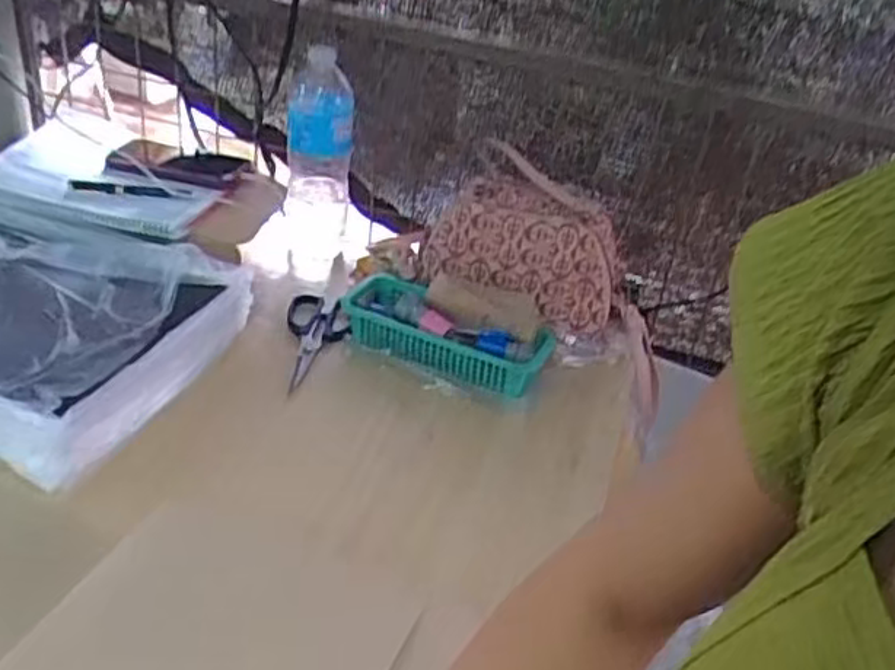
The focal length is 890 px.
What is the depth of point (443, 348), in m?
0.985
